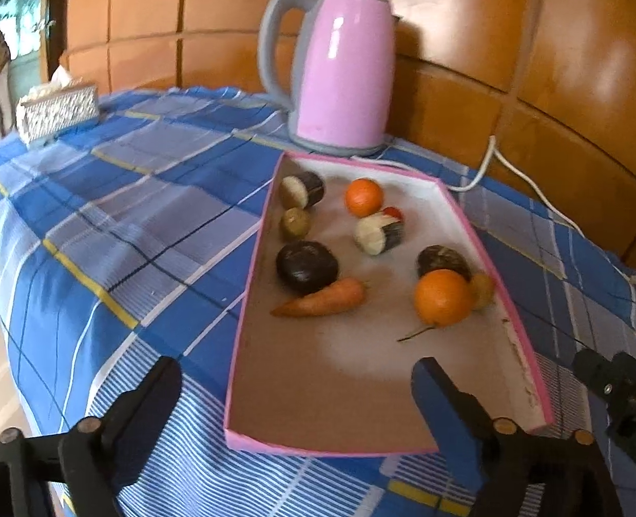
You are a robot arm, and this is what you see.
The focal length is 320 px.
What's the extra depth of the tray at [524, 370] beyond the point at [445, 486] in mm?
42mm
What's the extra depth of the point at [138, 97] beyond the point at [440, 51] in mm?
196mm
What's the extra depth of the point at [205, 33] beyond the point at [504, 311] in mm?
385mm
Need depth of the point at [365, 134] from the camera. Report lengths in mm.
420mm
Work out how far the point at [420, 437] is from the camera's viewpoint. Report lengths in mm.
154mm
